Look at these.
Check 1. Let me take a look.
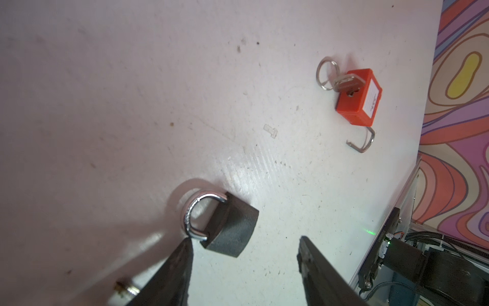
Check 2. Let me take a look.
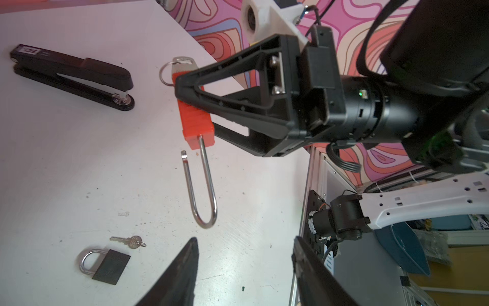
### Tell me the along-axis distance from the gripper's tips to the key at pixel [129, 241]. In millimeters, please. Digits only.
108

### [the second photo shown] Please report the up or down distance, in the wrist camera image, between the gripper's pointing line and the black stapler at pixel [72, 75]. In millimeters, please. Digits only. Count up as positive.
66

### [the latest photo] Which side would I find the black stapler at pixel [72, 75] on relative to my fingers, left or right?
left

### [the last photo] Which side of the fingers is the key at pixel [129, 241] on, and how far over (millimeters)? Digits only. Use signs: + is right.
-168

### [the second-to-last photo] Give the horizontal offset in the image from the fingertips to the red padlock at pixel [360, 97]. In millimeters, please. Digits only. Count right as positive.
105

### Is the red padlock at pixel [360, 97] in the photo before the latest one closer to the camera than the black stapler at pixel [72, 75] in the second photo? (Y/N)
Y

